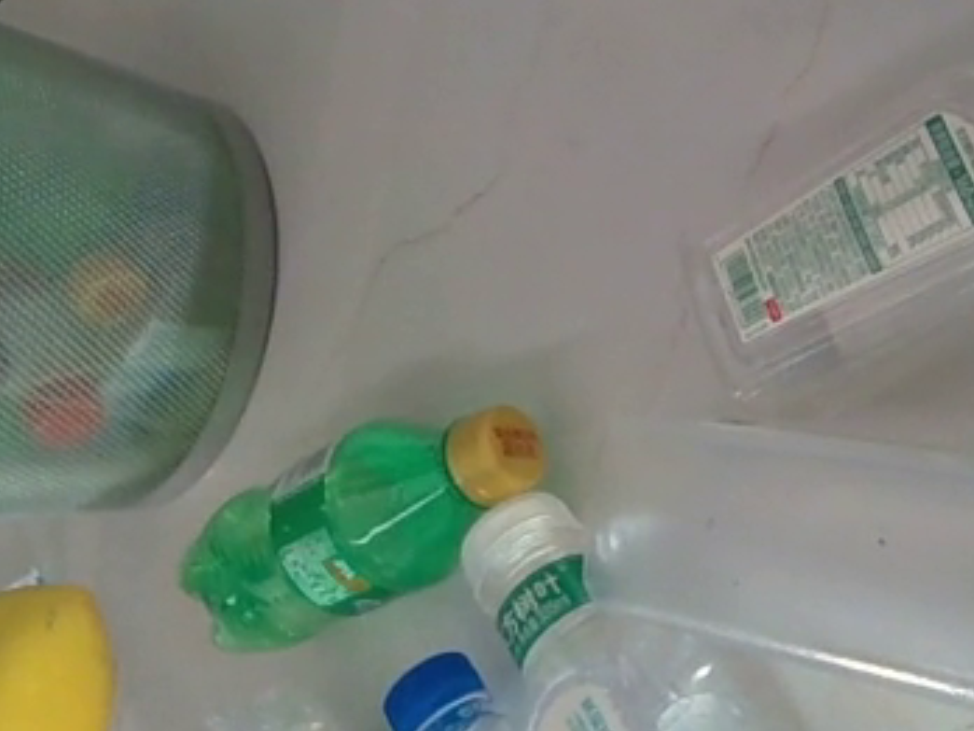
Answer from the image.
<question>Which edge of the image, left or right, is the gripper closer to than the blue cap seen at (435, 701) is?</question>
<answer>right</answer>
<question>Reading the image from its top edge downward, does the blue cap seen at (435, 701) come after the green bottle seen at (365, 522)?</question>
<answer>yes</answer>
